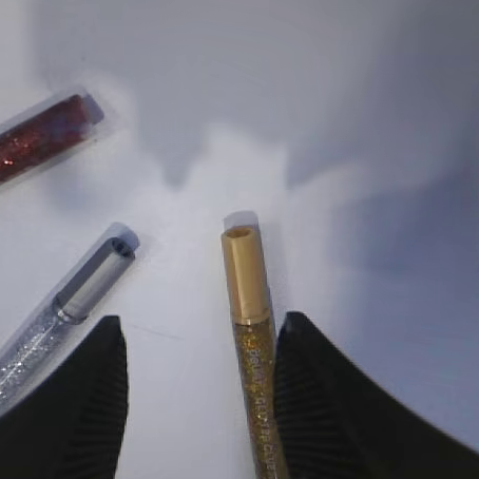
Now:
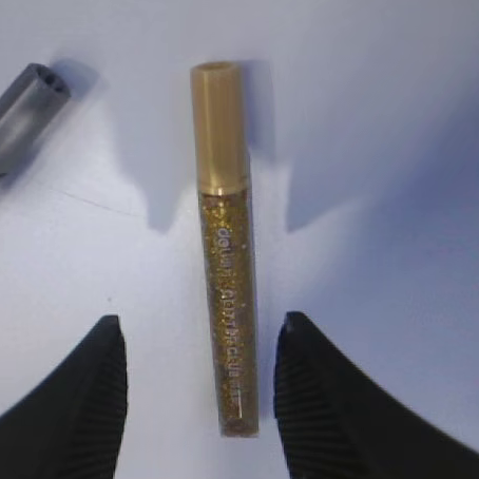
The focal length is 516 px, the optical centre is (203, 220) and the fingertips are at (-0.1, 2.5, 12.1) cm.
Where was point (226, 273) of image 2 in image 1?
[258, 384]
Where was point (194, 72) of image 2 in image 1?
[224, 237]
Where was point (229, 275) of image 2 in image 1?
[260, 386]
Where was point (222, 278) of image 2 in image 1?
[255, 387]
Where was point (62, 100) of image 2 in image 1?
[129, 262]
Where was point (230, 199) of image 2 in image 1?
[257, 327]
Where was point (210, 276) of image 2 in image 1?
[246, 387]
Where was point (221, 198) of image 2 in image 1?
[250, 327]
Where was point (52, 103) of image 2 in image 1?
[121, 265]
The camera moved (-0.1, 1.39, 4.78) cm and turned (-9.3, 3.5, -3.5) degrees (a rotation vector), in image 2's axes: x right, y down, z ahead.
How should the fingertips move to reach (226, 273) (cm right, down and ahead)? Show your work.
Match in image 1: (258, 384)
Lens distortion: small
With the camera's turn undone = (258, 384) rotated by (9.3, -3.5, 3.5) degrees = (218, 297)
Parallax in y = 297 - 273 = 24 px
Pixels from centre = 297 - 220 = 77 px
Depth = (focal length * move down - pixels from centre * move ahead) / parallax = (516 * 1.39 - 77 * 4.78) / 24 = (717.24 - 368.06) / 24 = 349.18 / 24 = 14.5 cm
Right of the camera = (x - centre x) * depth / focal length = (226 - 203) * 14.5 / 516 = 0.6 cm
Down from the camera = (y - centre y) * depth / focal length = (273 - 220) * 14.5 / 516 = 1.5 cm
From the fingertips = (right, down, depth) - fingertips = (0.6, 1.5, 14.5) - (-0.1, 2.5, 12.1) = (0.7, -1.0, 2.4) cm
Would the fingertips close on that exact spot? no
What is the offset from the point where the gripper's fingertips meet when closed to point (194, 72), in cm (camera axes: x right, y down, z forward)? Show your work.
Match in image 1: (224, 237)
Lens distortion: small
With the camera's turn undone = (224, 237) rotated by (9.3, -3.5, 3.5) degrees = (194, 153)
Parallax in y = 153 - 72 = 81 px
Pixels from centre = 153 - 220 = -67 px
Depth = (focal length * move down - pixels from centre * move ahead) / parallax = (516 * 1.39 - (-67) * 4.78) / 81 = (717.24 - (-320.26)) / 81 = 1037.5 / 81 = 12.8 cm
Right of the camera = (x - centre x) * depth / focal length = (194 - 203) * 12.8 / 516 = -0.2 cm
Down from the camera = (y - centre y) * depth / focal length = (72 - 220) * 12.8 / 516 = -3.7 cm
From the fingertips = (right, down, depth) - fingertips = (-0.2, -3.7, 12.8) - (-0.1, 2.5, 12.1) = (-0.1, -6.2, 0.7) cm
Would the fingertips close on that exact spot? no
